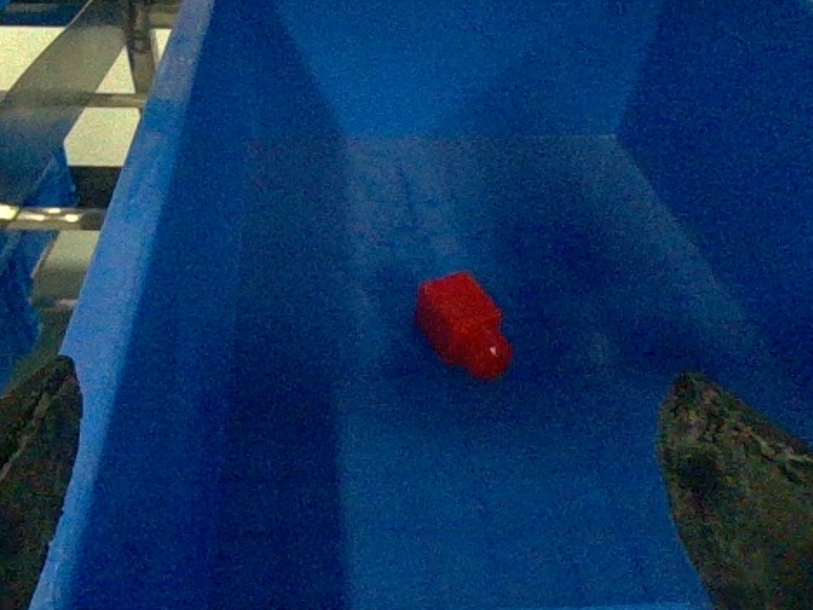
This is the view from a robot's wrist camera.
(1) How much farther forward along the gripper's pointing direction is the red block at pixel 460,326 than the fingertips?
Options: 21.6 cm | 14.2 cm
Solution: 21.6 cm
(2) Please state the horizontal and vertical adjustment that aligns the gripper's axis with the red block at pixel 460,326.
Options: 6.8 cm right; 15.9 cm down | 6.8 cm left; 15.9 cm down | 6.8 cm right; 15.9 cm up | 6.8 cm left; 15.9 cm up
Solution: 6.8 cm right; 15.9 cm down
